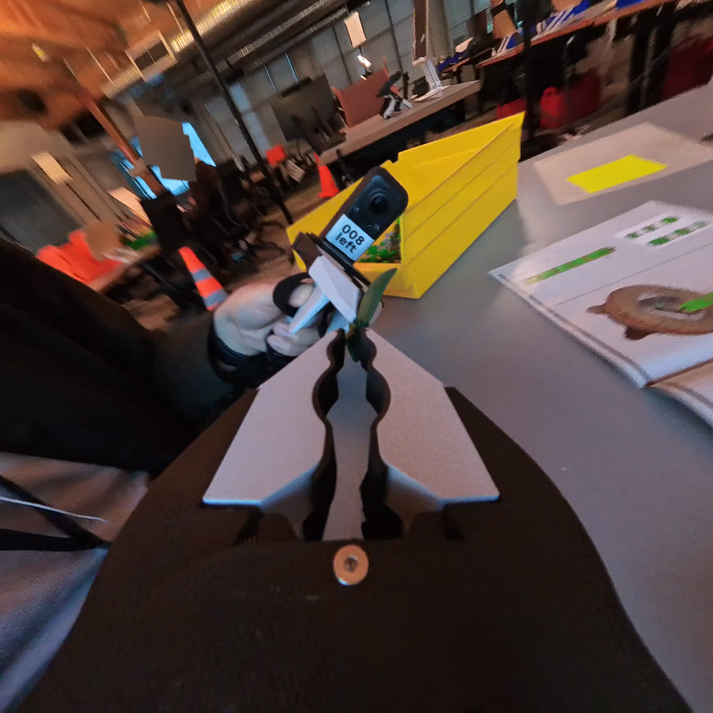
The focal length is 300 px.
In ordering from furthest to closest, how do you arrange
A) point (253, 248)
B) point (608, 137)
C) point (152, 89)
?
point (152, 89) > point (253, 248) > point (608, 137)

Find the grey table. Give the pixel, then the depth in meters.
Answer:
(482, 386), 0.231 meters

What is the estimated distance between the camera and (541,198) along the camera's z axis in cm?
42.3

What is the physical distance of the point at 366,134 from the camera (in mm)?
1407

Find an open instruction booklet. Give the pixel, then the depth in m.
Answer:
[617, 293], 0.244 m

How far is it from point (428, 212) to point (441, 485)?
12.12 inches

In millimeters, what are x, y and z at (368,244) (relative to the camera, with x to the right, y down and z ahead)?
(12, -111, 297)

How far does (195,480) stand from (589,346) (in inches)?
10.10

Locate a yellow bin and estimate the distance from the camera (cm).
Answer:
(463, 200), 35.0 cm

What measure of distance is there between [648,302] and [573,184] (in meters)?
0.29

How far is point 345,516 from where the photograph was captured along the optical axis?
197mm

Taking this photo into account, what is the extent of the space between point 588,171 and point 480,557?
1.870 feet

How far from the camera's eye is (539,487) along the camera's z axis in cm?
6.6

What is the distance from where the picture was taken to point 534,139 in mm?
2674

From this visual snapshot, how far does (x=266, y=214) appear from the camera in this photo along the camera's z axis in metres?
4.73

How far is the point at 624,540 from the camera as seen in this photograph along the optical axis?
0.14 metres

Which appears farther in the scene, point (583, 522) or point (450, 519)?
point (583, 522)

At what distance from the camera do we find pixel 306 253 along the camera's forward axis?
21.6 cm

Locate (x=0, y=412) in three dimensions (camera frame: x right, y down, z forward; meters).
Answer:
(-0.257, 0.040, 0.215)

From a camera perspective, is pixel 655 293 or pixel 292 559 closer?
pixel 292 559
